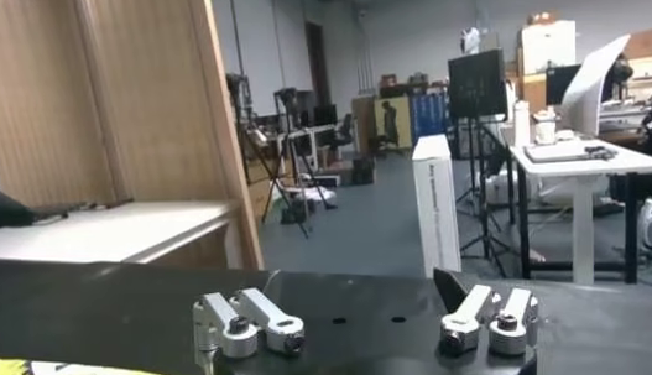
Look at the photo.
Distance of the spot at pixel (287, 208) from the lens?
A) 4.39 metres
B) 6.97 metres
=> A
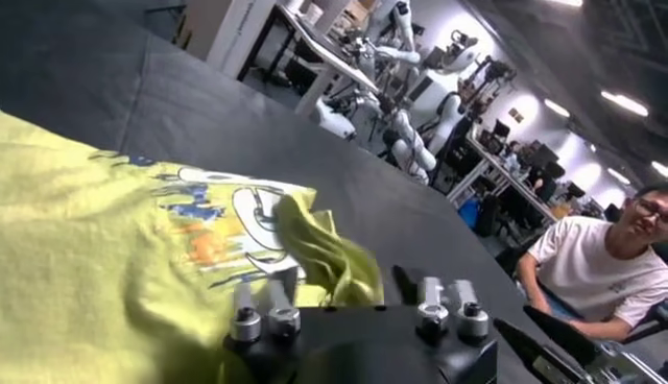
Distance of the spot at pixel (513, 225) from the lens?
A) 1.71 metres
B) 2.61 metres
C) 3.99 metres
D) 6.10 metres
=> C
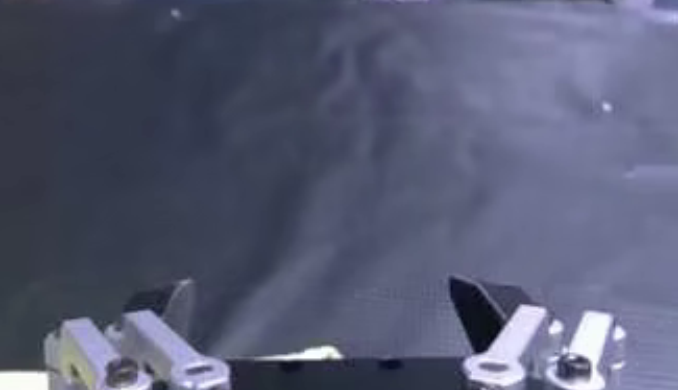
Distance of the spot at pixel (414, 295) from the lens?
A) 0.29 metres
B) 0.57 metres
=> A
